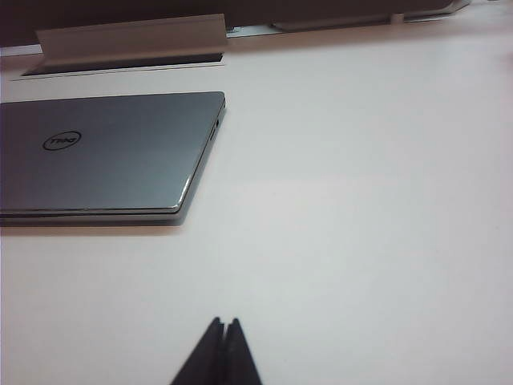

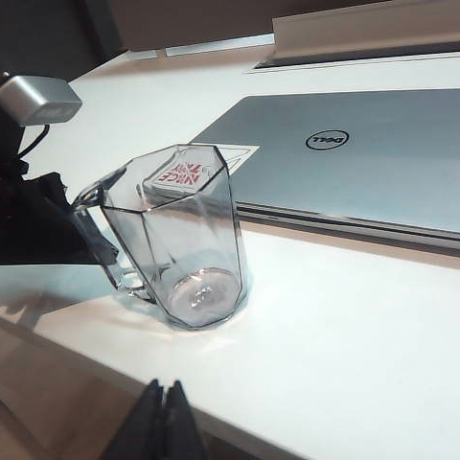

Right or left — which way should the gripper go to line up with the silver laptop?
Right

